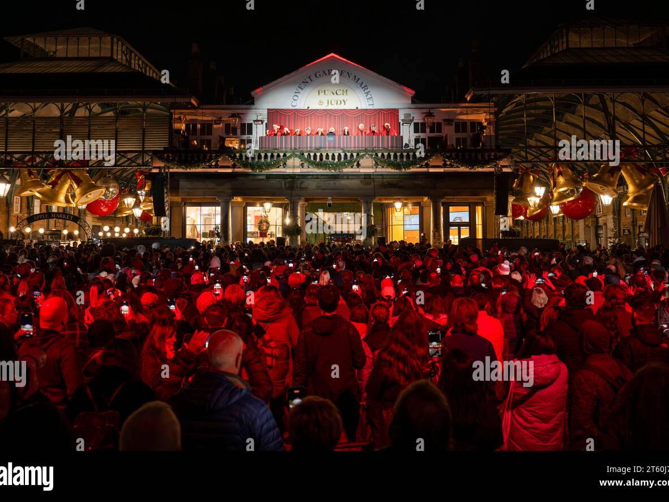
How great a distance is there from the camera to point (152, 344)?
5438 millimetres

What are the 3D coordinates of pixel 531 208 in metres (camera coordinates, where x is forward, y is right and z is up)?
(26.04, 8.95, 1.94)

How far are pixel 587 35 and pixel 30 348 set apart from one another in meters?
37.3

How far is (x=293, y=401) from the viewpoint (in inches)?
147

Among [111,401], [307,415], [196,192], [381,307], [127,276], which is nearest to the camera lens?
[307,415]

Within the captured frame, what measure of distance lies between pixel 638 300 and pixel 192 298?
19.2 ft

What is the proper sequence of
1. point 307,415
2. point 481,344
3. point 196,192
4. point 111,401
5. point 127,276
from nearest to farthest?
1. point 307,415
2. point 111,401
3. point 481,344
4. point 127,276
5. point 196,192

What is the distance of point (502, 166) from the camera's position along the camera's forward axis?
28136 millimetres

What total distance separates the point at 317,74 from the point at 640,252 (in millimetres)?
20644

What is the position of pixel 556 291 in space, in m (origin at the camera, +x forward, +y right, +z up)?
(8.02, 3.11, -0.57)

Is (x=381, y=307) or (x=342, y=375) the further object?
(x=381, y=307)

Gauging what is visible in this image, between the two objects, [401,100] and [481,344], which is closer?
[481,344]

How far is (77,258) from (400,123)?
65.8 feet

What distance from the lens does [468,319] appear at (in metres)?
5.24

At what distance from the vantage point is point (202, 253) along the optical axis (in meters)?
17.2

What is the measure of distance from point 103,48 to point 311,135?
1952 centimetres

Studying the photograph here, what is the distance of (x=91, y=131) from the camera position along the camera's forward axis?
29062 mm

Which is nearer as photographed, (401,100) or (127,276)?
(127,276)

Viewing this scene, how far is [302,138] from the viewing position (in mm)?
30051

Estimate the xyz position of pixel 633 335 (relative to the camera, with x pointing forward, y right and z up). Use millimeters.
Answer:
(5103, 2663, -749)

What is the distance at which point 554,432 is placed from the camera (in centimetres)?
442

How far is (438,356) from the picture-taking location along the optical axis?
18.3ft

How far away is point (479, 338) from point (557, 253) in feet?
34.0
